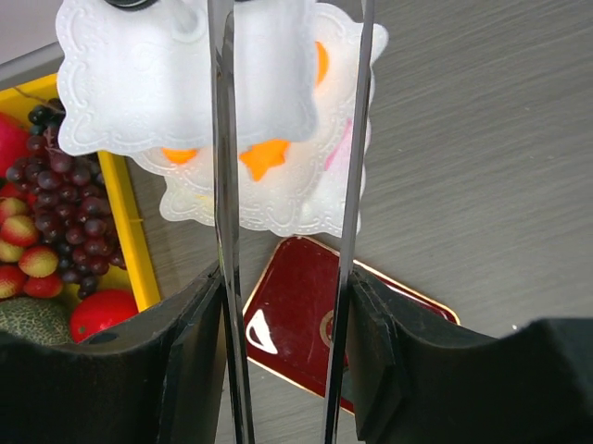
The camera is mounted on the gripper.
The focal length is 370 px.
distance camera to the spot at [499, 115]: 43.0 centimeters
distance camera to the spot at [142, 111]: 20.1 centimeters
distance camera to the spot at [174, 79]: 19.9 centimeters
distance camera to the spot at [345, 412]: 45.5 centimeters
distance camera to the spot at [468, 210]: 43.6 centimeters
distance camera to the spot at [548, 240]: 42.7 centimeters
